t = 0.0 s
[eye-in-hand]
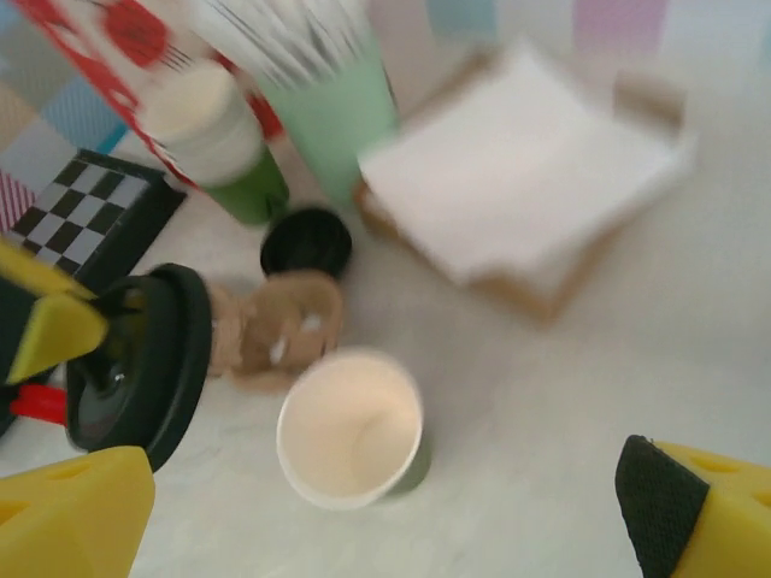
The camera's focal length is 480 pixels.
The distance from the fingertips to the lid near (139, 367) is twelve centimetres.
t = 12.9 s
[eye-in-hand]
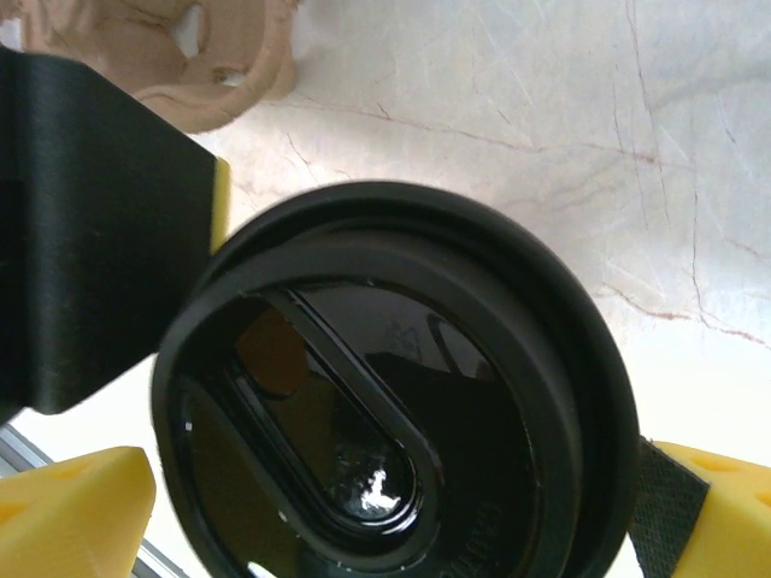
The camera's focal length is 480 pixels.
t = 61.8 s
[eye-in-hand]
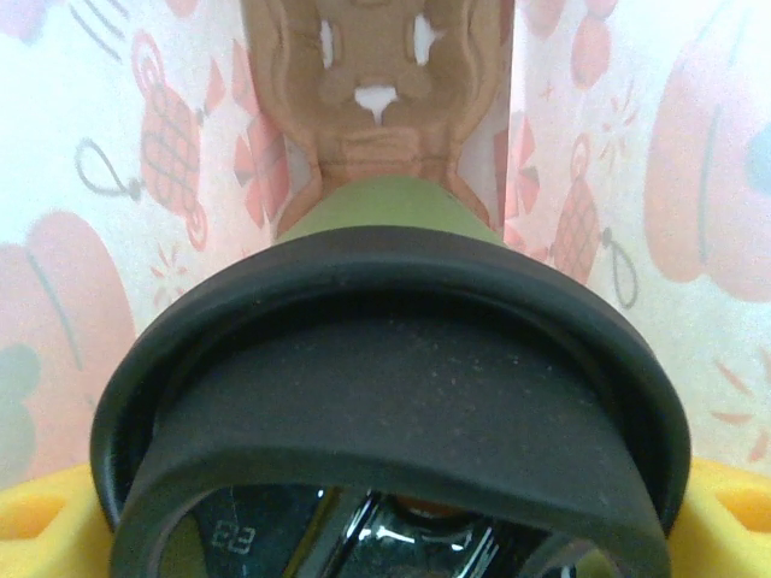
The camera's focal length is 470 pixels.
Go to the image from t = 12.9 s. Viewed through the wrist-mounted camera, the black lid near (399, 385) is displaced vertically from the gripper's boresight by three centimetres up.
